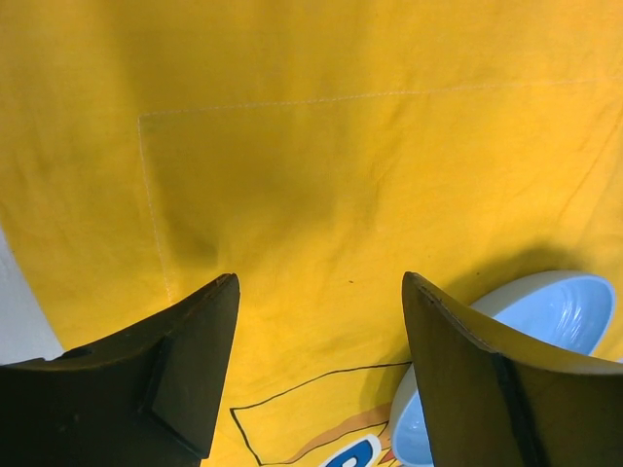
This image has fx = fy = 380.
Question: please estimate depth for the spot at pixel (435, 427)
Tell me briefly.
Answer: The spot at pixel (435, 427) sits about 106 millimeters away.

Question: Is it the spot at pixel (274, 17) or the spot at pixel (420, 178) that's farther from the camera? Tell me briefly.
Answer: That would be the spot at pixel (420, 178).

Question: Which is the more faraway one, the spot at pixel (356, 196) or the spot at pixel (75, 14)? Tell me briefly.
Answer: The spot at pixel (356, 196), by depth.

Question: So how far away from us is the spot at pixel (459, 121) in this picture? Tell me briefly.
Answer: Depth: 167 millimeters.

